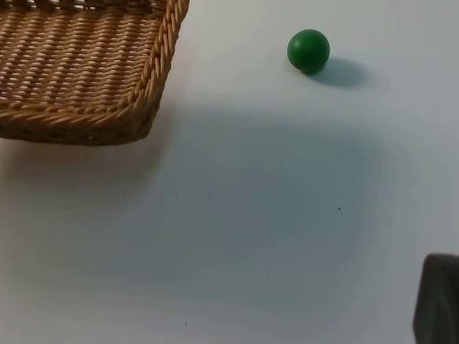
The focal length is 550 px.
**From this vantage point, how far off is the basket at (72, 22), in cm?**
~51.3 centimeters

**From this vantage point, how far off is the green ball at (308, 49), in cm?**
~54.7 centimeters

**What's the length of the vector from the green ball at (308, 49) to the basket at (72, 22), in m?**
~0.226 meters

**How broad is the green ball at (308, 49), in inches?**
~1.6 inches

